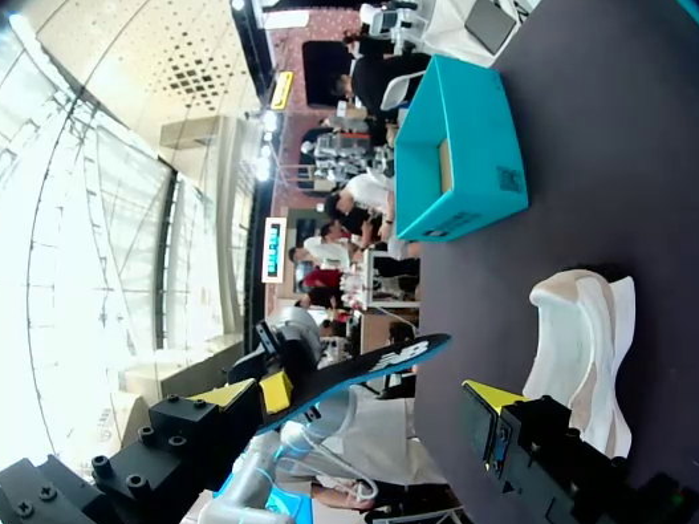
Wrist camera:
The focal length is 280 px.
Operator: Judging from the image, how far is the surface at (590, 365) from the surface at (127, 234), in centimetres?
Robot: 615.5
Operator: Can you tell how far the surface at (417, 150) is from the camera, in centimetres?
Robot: 74.8
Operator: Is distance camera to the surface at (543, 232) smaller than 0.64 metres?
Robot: yes
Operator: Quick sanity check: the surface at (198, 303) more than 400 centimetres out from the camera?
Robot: yes
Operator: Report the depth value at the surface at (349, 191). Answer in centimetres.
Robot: 240.3
